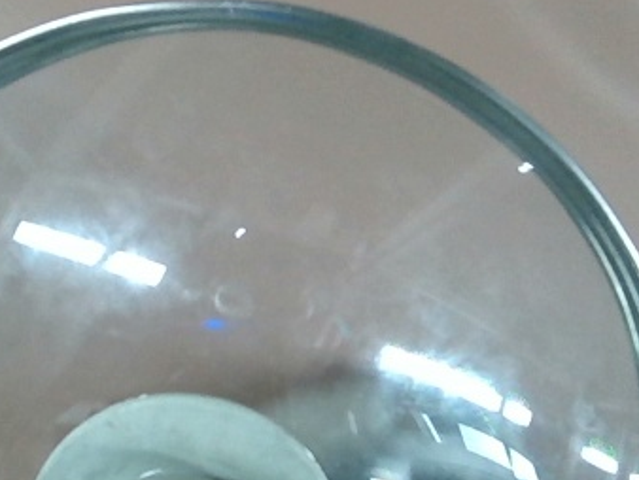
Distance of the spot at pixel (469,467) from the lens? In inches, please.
about 7.9 in
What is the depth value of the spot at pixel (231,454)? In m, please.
about 0.144 m
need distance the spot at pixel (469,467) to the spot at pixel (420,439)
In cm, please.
about 1.5 cm
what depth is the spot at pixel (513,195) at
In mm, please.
about 376 mm
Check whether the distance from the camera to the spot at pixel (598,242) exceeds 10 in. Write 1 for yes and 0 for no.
0
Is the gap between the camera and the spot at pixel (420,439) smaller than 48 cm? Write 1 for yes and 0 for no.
1
